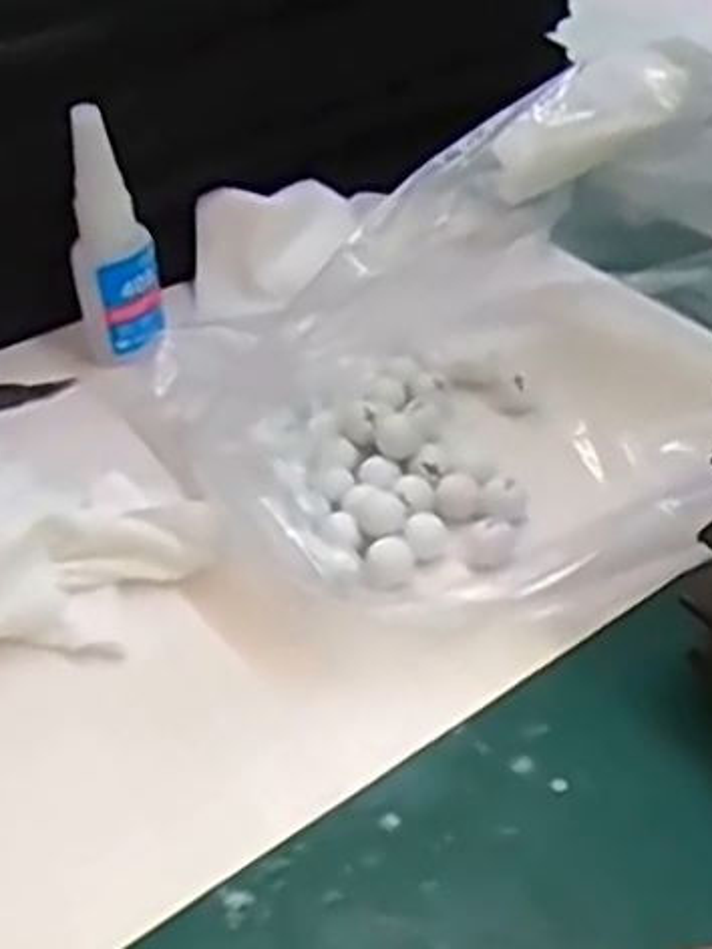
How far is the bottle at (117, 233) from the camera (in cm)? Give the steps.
Opposite edges: (88, 102), (124, 361)
True size ≈ 10.3 cm
Size in the image = √((124 - 88)² + (361 - 102)²) = 261 px
Focal length ≈ 1270 px
Distance = focal length × true size / size in the image = 1270 × 10.3 / 261 = 50.1 cm
